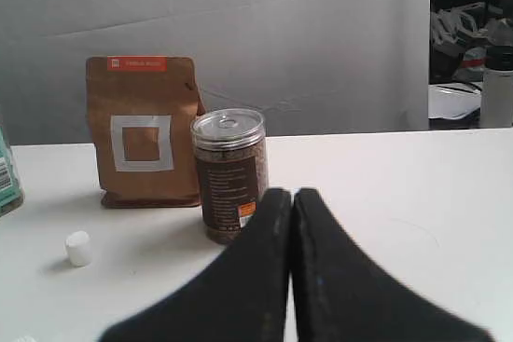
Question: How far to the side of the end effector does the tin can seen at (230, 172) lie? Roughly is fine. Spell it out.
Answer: Left: five centimetres.

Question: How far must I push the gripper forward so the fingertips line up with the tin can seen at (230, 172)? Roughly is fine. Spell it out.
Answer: Thirty centimetres.

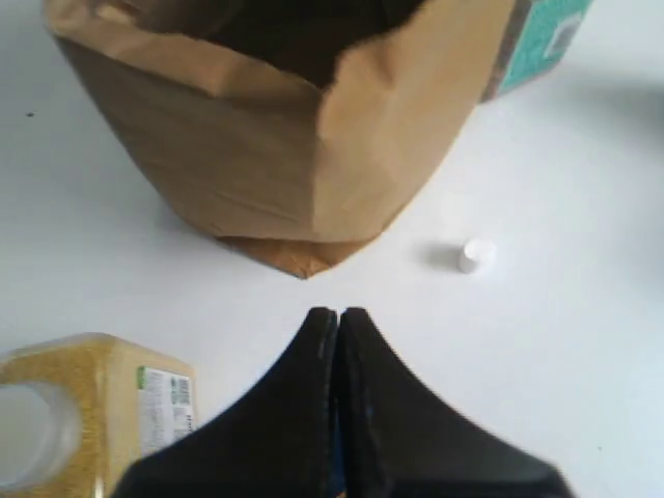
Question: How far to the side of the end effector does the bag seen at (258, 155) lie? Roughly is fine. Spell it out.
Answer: Left: three centimetres.

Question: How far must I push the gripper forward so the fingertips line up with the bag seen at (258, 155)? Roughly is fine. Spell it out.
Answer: Nine centimetres.

